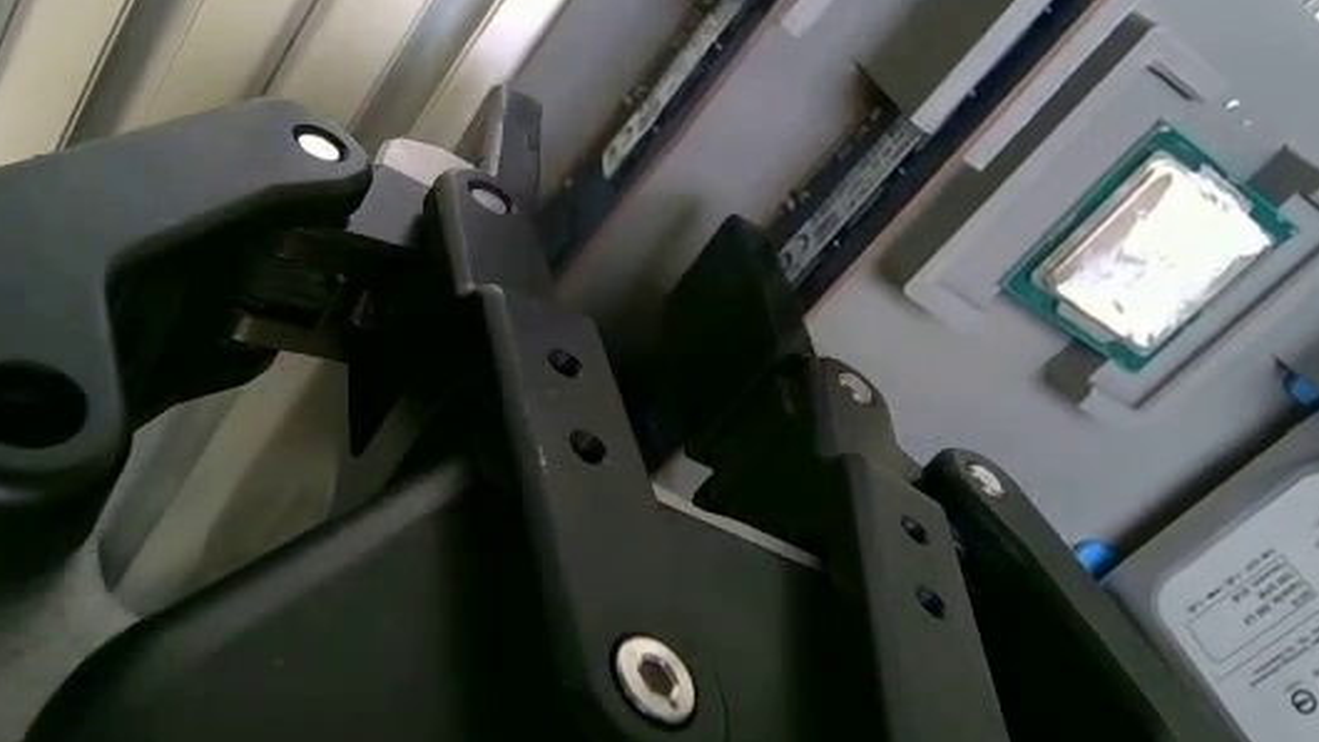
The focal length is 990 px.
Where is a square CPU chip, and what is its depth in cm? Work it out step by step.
Pixel: (1165, 232)
Edges: (1070, 333), (1225, 178)
Size in pixels = √((1225 − 1070)² + (333 − 178)²) = 219 px
Actual size ≈ 3.6 cm
Distance from the camera = focal length × actual size ÷ size in pixels = 990 × 3.6 ÷ 219 = 16.3 cm
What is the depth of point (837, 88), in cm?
16.2
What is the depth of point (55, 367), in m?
0.064
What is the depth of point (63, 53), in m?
0.159
